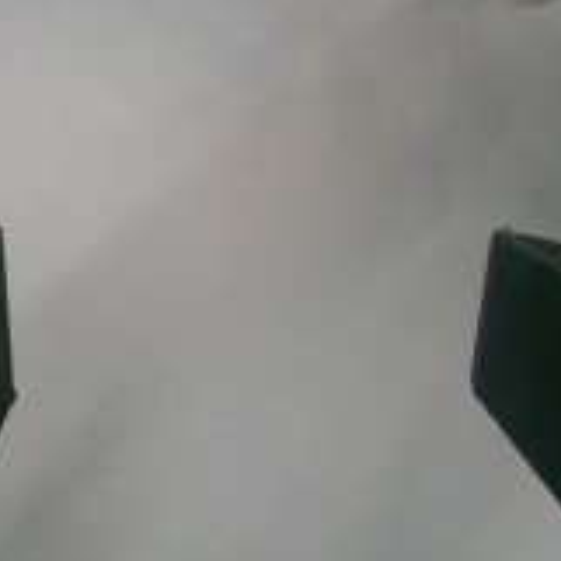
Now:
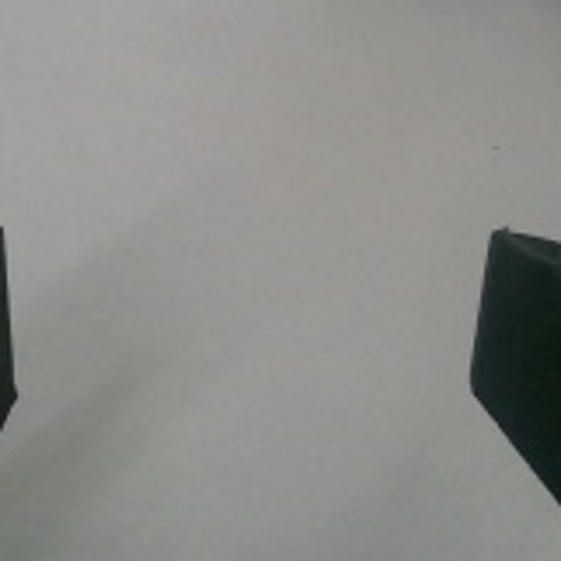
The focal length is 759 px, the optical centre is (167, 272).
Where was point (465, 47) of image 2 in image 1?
[395, 63]
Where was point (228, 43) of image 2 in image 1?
[149, 85]
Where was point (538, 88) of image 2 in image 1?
[471, 100]
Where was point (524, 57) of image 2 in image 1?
[456, 68]
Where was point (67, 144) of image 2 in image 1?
out of view
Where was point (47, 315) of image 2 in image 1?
out of view
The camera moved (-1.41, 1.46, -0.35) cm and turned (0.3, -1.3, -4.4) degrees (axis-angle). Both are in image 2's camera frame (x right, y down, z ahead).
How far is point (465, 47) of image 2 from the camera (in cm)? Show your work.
Match in image 1: (395, 63)
Lens distortion: small
Corrected for the turn = (395, 63) rotated by (-0.3, 1.3, 4.4) degrees = (429, 85)
Shift in y = 85 - 47 = 38 px
Pixels from centre = 85 - 272 = -187 px
Depth = (focal length · move down - pixels from centre · move ahead) / shift = (759 · 1.46 - (-187) · (-0.35)) / 38 = (1108.14 - 65.45) / 38 = 1042.69 / 38 = 27.4 cm
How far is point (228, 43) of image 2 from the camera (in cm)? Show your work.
Match in image 1: (149, 85)
Lens distortion: small
Corrected for the turn = (149, 85) rotated by (-0.3, 1.3, 4.4) degrees = (180, 89)
Shift in x = 180 - 228 = -48 px
Pixels from centre = 180 - 167 = 13 px
Depth = (focal length · move right - pixels from centre · move ahead) / shift = (759 · (-1.41) - 13 · (-0.35)) / (-48) = (-1070.19 - (-4.55)) / (-48) = -1065.64 / (-48) = 22.2 cm
